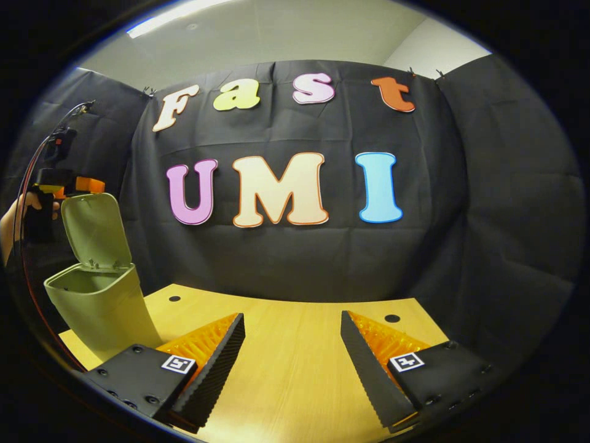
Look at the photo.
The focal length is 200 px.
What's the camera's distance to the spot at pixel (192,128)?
87.4cm.

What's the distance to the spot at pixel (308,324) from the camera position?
60.8cm.

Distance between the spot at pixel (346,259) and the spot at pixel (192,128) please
105.2cm.

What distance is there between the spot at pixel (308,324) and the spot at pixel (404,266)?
46.4cm.

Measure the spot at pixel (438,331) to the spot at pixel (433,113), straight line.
101.4cm.

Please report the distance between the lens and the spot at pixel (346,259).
76.6cm.

